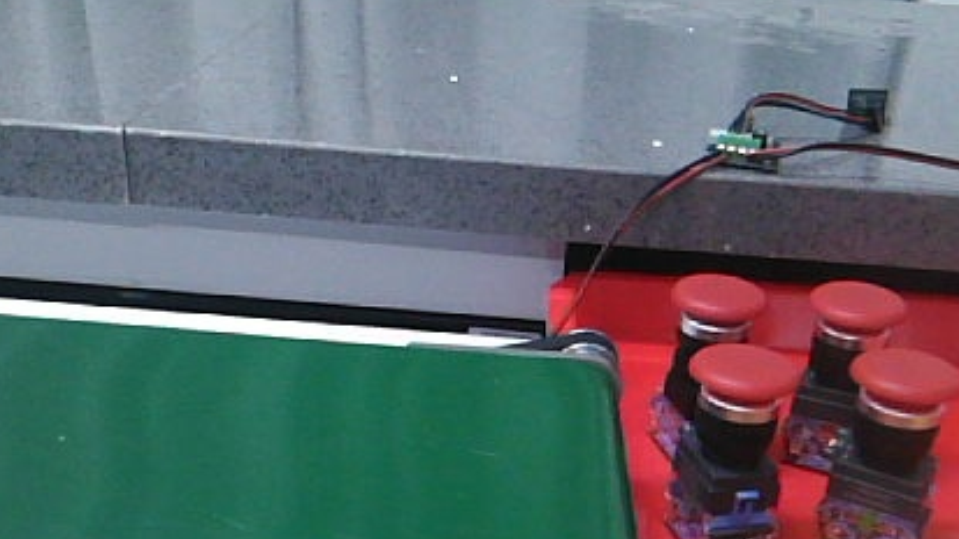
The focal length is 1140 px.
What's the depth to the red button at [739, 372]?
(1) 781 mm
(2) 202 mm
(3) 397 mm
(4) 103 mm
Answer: (3) 397 mm
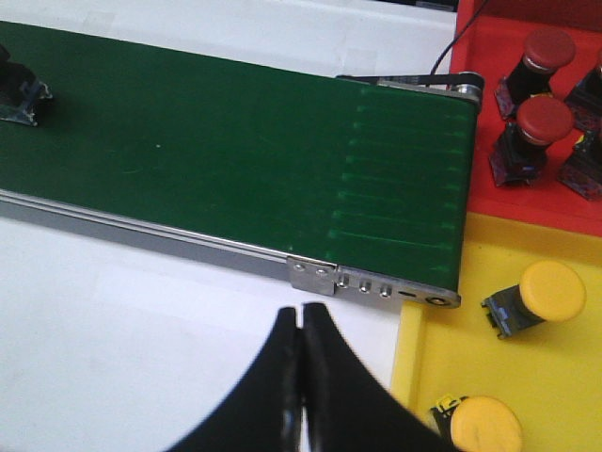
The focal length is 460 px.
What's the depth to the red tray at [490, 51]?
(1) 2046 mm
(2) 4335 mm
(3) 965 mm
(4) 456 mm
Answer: (4) 456 mm
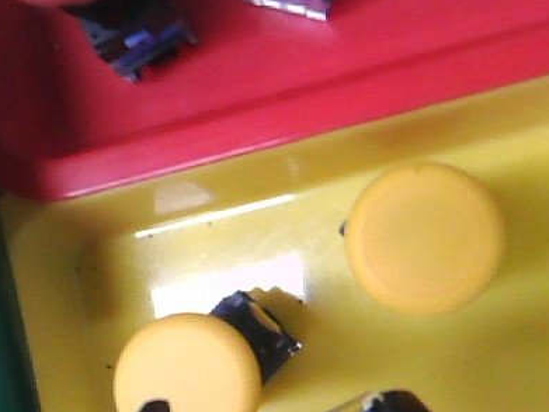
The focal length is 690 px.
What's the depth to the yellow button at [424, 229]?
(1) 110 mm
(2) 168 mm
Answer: (2) 168 mm
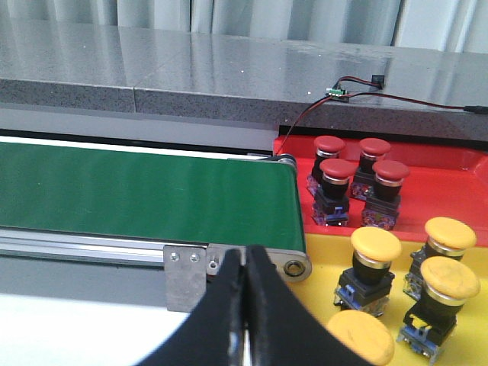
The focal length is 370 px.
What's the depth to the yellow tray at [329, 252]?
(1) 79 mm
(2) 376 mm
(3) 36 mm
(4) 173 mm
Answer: (2) 376 mm
